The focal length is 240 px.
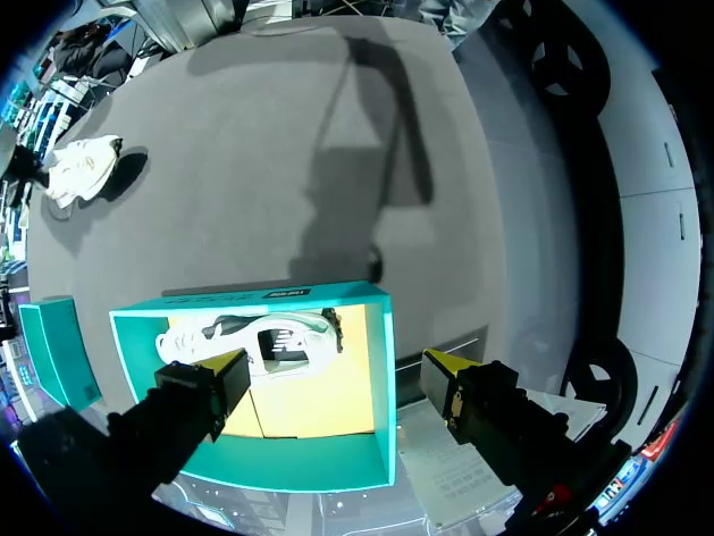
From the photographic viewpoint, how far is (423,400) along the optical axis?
0.39 m

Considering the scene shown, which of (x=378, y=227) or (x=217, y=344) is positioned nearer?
(x=217, y=344)

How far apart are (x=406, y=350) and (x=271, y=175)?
35.8 centimetres

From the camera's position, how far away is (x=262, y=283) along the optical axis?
1.141 feet

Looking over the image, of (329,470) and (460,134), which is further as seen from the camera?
(460,134)

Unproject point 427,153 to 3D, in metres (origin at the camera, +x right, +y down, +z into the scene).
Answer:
(0.122, -0.195, 0.367)

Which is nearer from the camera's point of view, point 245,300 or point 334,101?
point 245,300

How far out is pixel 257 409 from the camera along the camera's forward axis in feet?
1.15

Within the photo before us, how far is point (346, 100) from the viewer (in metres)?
0.35

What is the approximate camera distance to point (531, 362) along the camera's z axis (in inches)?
16.79

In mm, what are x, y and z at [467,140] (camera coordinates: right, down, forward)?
(212, -241, 376)

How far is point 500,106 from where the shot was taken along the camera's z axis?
0.38 metres

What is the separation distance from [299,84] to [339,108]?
0.318 feet

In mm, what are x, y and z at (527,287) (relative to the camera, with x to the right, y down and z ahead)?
(356, 41, 409)

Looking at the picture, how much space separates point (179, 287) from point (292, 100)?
0.38 meters

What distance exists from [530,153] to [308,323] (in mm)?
577

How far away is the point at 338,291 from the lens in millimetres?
275

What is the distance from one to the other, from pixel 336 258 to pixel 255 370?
0.20 m

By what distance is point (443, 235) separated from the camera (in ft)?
1.24

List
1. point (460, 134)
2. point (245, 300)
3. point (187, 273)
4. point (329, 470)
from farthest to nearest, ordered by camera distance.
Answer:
point (460, 134), point (187, 273), point (329, 470), point (245, 300)

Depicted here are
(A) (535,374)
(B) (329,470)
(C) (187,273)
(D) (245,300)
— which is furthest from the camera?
(A) (535,374)

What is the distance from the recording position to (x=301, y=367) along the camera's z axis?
267mm

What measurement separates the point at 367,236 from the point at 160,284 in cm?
37.7
